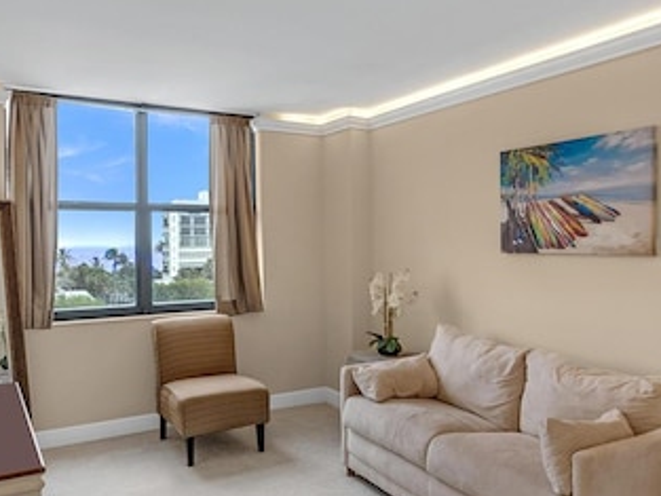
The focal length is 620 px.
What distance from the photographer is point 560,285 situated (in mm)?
3766

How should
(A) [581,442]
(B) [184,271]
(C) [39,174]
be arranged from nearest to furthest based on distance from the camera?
(A) [581,442] → (C) [39,174] → (B) [184,271]

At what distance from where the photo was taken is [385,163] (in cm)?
522

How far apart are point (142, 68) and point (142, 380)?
2.43 m

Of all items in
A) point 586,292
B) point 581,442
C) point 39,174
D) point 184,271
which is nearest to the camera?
point 581,442

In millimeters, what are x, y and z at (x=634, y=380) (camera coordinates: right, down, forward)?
(1420, 616, 3005)

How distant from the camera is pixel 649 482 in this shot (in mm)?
2645

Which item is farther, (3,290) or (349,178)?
(349,178)

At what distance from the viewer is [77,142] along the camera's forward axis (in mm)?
4717

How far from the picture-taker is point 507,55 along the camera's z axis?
3812mm

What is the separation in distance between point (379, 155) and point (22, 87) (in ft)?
9.23

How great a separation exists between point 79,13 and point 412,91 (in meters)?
2.55

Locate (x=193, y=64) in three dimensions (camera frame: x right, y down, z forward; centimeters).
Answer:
(-86, -115, 377)

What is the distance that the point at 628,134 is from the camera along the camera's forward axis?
3.28m

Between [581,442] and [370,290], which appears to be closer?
[581,442]

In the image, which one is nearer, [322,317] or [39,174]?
[39,174]

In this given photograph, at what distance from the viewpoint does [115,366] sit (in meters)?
4.76

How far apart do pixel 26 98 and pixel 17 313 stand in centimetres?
152

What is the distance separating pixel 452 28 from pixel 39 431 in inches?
155

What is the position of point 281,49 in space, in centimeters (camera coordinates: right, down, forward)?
(-29, -115, 353)

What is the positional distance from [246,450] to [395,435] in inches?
55.8

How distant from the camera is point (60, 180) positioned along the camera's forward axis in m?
4.64

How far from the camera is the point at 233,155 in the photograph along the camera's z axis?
5.16 meters
